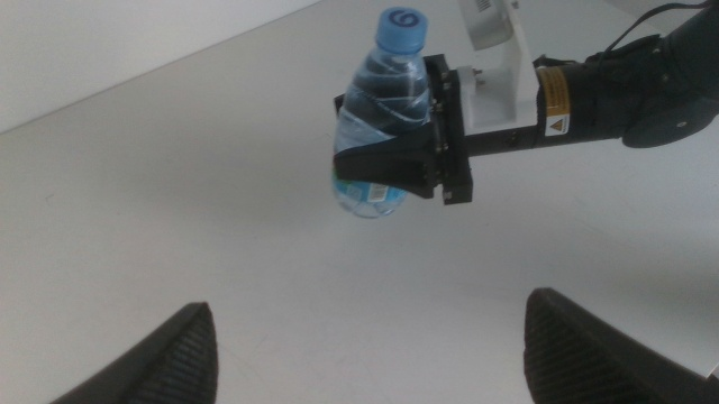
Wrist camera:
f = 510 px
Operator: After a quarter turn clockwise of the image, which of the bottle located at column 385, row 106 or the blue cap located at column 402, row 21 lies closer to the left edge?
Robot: the bottle
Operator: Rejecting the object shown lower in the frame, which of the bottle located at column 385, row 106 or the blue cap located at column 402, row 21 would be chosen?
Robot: the blue cap
